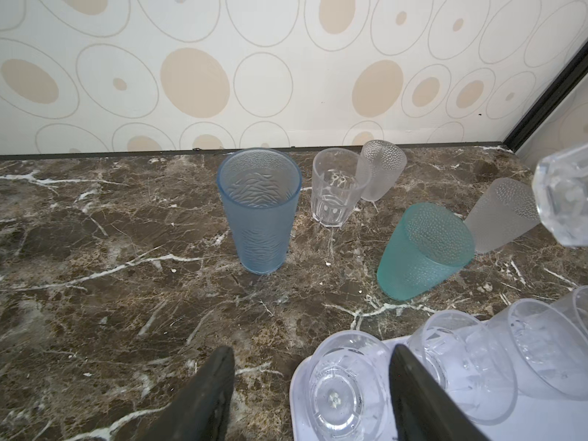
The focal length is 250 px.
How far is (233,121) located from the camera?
0.48 m

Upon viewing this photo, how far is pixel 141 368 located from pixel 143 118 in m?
0.38

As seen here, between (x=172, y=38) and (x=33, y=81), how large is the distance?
21.0 centimetres

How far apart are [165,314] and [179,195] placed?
179 mm

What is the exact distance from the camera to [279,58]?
416 millimetres

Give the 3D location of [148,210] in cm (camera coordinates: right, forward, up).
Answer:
(-21.7, 38.8, 1.5)

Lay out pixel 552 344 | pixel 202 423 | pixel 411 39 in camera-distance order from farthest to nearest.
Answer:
pixel 411 39, pixel 552 344, pixel 202 423

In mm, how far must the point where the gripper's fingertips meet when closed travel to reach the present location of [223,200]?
174

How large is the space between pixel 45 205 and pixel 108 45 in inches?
9.12

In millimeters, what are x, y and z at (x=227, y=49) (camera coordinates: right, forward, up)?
(-103, 396, 250)

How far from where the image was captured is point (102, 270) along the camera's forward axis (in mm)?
328

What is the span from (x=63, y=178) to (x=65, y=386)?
0.29 meters

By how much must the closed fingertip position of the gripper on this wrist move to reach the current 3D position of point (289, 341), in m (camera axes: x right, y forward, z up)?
(-0.010, 0.199, -0.083)

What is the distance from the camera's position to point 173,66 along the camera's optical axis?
1.317ft

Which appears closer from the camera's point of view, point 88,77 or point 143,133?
point 88,77

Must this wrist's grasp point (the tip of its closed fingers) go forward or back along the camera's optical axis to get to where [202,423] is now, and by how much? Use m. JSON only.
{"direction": "back", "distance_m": 0.022}

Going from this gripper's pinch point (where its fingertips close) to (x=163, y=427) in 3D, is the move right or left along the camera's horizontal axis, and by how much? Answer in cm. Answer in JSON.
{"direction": "left", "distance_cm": 3.7}

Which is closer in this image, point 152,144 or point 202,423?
point 202,423

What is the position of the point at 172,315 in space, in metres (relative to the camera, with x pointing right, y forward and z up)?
(-0.141, 0.302, -0.105)

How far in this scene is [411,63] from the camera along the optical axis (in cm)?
45.3

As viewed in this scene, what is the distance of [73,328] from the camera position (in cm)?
28.8

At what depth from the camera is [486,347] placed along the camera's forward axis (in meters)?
0.22

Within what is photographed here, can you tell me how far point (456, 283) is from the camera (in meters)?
0.35

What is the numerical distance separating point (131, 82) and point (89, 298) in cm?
30.7

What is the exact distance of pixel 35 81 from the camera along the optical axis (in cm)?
38.8

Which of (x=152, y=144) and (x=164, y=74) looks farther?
(x=152, y=144)

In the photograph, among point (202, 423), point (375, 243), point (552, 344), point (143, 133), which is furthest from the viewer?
point (143, 133)
